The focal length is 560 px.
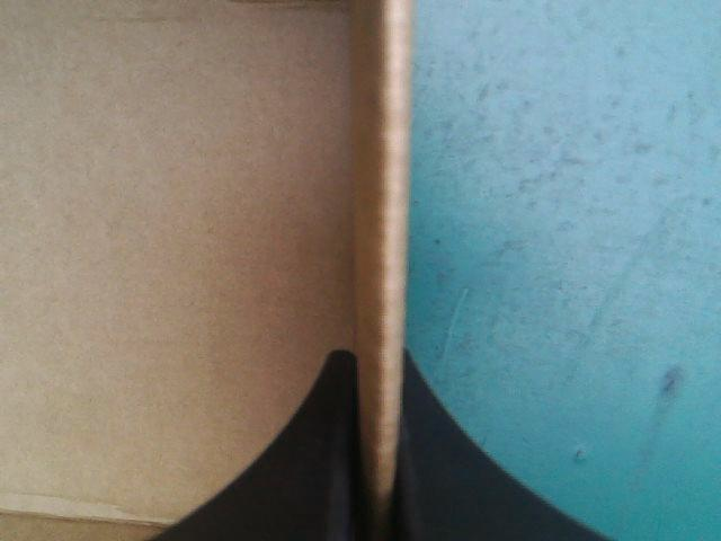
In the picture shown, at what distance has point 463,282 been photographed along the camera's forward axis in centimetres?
18.1

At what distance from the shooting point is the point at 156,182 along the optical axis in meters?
0.161

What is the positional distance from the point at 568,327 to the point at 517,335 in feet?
0.053

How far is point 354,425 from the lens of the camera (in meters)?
0.090

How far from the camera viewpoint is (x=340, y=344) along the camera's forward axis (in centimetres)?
16.7

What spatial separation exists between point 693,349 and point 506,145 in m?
0.089

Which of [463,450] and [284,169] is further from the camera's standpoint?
[284,169]

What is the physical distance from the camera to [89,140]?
0.159m

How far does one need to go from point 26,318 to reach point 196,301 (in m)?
0.055

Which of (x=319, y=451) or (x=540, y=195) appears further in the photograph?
(x=540, y=195)

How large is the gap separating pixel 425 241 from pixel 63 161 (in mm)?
110

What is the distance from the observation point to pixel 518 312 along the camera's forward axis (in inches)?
7.14

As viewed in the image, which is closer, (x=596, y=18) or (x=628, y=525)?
(x=596, y=18)

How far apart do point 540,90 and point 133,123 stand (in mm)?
119

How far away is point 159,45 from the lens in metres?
0.153

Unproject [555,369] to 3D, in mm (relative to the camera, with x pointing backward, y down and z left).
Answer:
(-184, 41, -65)

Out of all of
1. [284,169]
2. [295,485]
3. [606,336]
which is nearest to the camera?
[295,485]

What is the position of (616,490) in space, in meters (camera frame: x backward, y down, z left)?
(-0.190, 0.083, -0.087)

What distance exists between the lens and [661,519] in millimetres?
191

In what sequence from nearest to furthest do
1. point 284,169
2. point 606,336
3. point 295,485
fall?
1. point 295,485
2. point 284,169
3. point 606,336

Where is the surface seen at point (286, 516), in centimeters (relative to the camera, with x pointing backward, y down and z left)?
(-6.3, 3.1, 0.8)

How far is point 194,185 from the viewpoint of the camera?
160mm
